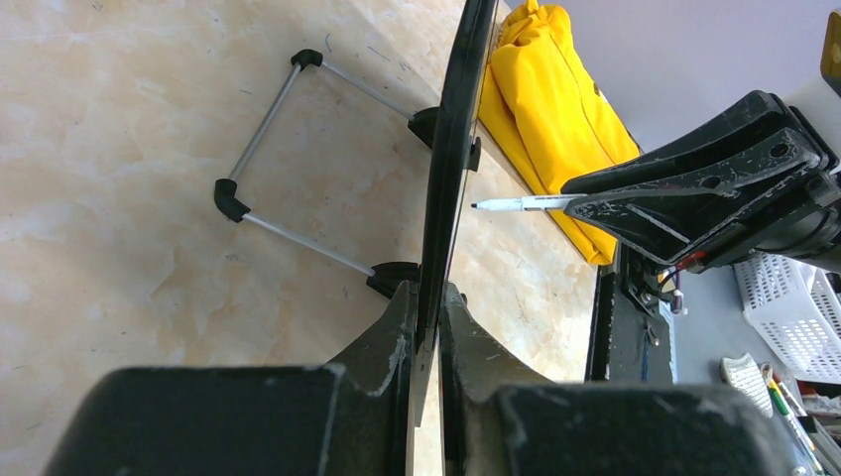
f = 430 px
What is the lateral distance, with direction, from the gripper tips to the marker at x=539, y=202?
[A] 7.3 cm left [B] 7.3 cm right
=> B
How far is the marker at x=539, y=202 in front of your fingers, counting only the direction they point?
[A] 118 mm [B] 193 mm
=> A
